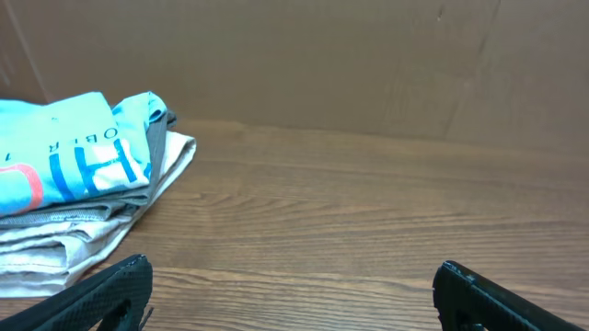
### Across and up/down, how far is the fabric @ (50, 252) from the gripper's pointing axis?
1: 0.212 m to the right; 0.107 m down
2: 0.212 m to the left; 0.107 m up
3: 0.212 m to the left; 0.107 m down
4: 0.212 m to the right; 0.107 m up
3

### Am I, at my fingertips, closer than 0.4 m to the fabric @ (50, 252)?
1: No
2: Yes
2

